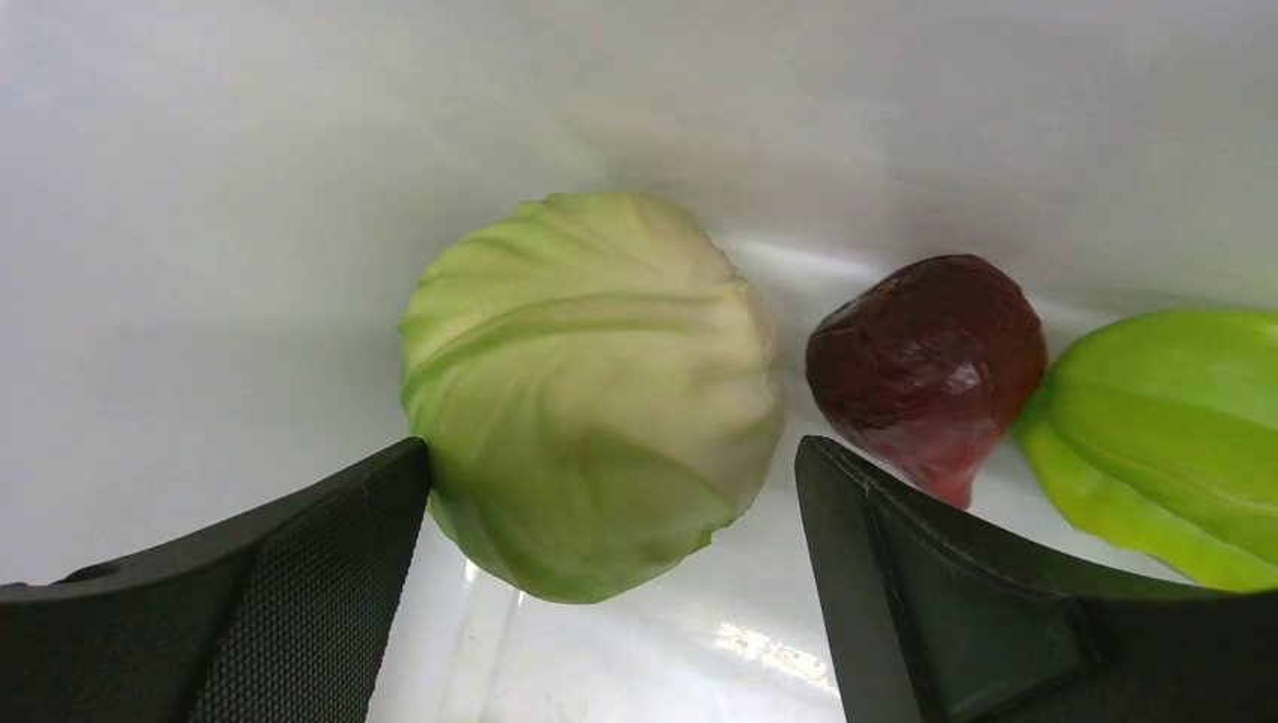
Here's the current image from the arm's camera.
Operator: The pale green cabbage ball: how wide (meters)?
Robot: 0.081 meters
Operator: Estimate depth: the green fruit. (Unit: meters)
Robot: 0.118 meters
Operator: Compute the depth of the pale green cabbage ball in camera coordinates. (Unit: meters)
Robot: 0.129 meters
